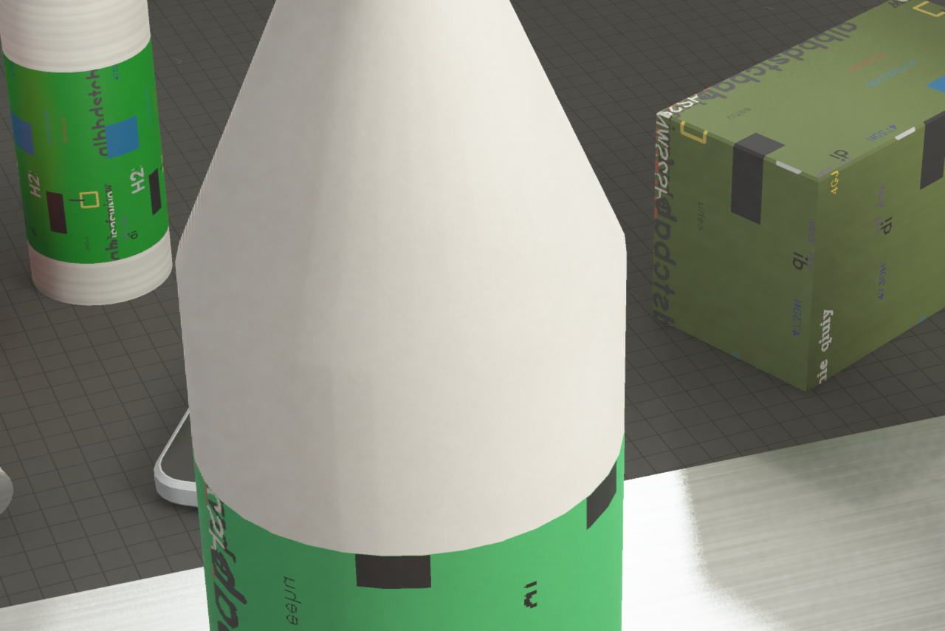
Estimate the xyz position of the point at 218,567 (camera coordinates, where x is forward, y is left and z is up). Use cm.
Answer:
(43.0, 4.4, -4.4)

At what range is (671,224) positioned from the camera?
73.3cm

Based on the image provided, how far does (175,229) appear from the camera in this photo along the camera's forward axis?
809mm

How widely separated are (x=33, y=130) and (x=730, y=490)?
236mm

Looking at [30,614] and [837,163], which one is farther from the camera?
[837,163]

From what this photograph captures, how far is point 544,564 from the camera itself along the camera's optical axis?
41.5cm

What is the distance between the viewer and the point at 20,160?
75.5 cm

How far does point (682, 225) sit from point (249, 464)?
1.119ft

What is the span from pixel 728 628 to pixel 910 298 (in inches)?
6.19

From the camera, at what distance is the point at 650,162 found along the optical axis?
2.760ft

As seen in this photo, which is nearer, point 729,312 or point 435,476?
point 435,476

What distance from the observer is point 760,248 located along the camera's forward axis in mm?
709

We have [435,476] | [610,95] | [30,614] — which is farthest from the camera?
[610,95]

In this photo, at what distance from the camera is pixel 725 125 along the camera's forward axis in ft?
2.331

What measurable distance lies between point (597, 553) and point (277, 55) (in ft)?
0.343

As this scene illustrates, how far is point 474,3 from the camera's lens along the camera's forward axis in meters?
0.384

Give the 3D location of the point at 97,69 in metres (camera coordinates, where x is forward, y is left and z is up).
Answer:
(0.728, 0.110, 0.072)

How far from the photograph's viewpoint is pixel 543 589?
0.418 meters

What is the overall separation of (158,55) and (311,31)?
54.9 cm

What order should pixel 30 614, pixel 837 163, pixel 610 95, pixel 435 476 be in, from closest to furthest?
pixel 435 476 → pixel 30 614 → pixel 837 163 → pixel 610 95

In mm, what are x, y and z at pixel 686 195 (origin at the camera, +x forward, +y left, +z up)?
(723, -63, 35)

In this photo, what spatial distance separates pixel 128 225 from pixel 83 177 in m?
0.023
